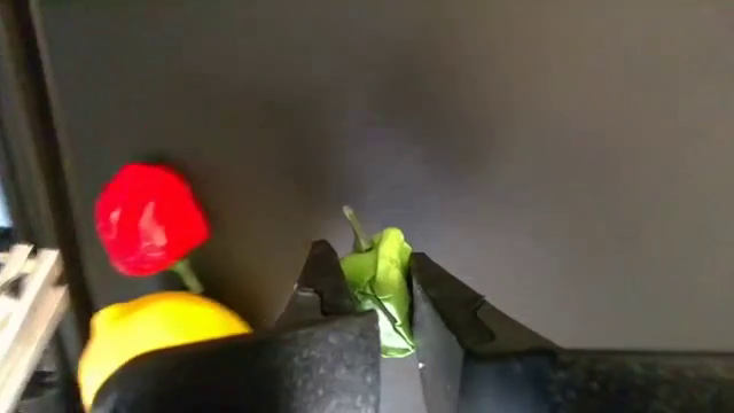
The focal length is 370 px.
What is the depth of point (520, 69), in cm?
10.3
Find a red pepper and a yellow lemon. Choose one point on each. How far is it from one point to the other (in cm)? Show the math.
Red pepper: at (149, 216), depth ≈ 11.6 cm
Yellow lemon: at (172, 319), depth ≈ 12.3 cm
Offset in the image plane ≈ 3.5 cm
Depth offset = 12.3 - 11.6 = 0.7 cm
Distance = √(offset in the image plane² + depth offset²) = √(3.5² + 0.7²) = 3.6 cm
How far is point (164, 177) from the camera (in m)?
0.123
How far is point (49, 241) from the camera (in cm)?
15.2
